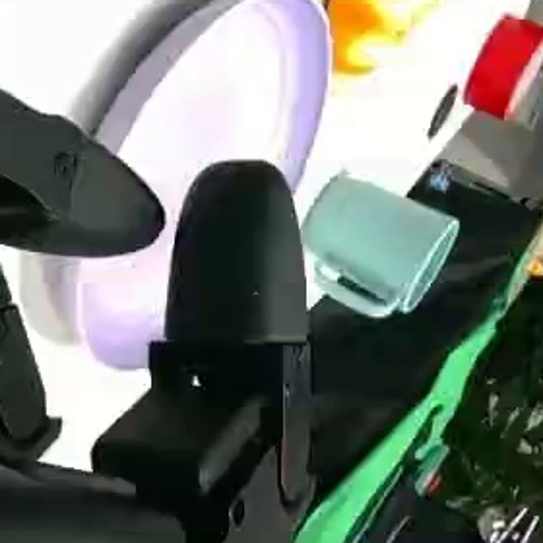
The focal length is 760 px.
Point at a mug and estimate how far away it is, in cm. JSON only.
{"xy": [377, 249], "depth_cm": 54.4}
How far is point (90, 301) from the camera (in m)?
0.33
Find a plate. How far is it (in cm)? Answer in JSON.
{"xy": [218, 111], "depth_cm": 36.2}
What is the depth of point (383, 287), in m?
0.55
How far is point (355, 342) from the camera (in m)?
1.05
